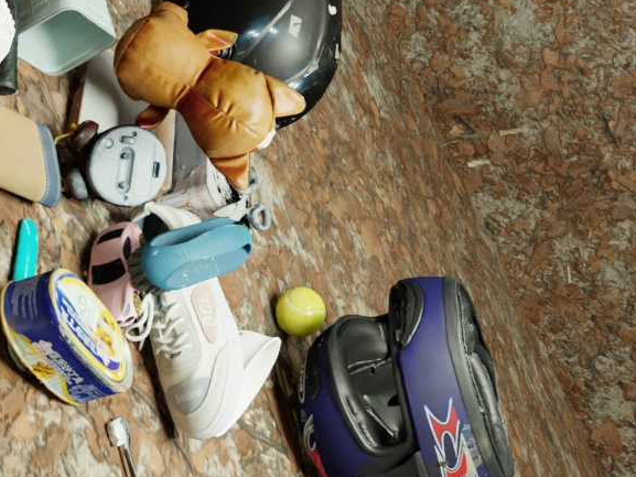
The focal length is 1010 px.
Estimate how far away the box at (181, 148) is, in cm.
115.4
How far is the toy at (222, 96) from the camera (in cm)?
106.3
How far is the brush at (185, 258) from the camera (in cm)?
96.2
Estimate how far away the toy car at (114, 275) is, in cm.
96.4
